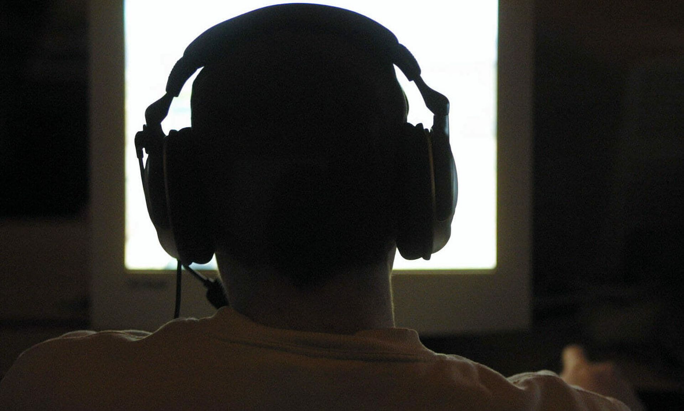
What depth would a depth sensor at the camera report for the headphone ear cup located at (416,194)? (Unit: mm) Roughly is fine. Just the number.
653
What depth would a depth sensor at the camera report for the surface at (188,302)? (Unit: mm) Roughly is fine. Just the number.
941
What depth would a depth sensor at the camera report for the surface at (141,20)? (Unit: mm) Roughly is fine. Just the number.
936
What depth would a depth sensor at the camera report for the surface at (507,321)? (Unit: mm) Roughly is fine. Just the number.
951
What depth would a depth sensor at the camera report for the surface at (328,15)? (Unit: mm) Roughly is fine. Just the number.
651
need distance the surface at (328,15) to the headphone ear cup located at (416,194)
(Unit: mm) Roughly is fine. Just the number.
143
